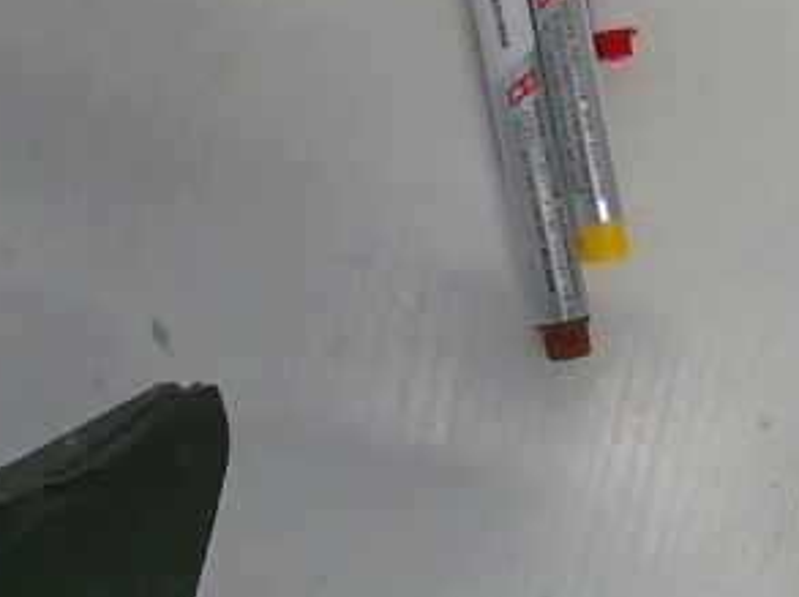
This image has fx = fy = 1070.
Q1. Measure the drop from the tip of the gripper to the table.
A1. about 6 cm

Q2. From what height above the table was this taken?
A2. about 20 cm

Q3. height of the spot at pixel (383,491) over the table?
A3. about 0 cm

